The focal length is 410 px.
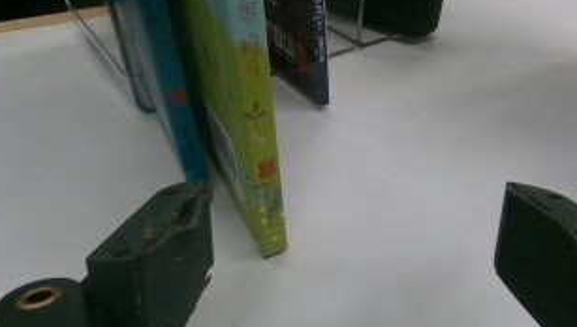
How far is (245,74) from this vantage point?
0.335 ft

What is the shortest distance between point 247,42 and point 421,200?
0.351 ft

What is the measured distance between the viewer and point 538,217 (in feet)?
0.257

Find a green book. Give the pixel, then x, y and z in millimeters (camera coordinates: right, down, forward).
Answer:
(239, 98), at (-12, -17, 106)

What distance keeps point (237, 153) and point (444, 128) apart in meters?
0.126

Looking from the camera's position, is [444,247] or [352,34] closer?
[444,247]

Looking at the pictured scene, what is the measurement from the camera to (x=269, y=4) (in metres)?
0.225

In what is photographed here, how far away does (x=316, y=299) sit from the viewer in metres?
0.135

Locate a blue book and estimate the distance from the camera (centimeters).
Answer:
(153,53), 13.1 centimeters

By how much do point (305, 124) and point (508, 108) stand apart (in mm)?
114

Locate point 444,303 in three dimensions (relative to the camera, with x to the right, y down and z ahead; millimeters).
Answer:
(53, 47, 133)

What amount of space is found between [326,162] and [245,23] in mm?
103

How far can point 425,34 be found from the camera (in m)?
0.287

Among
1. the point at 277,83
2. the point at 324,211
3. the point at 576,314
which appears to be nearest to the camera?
the point at 576,314

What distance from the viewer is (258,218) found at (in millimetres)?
134

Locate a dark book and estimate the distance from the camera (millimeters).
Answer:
(297,21), 203 millimeters

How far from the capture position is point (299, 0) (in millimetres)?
195

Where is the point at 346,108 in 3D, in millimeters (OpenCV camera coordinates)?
(32, -30, 222)

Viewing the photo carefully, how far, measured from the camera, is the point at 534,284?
0.080m
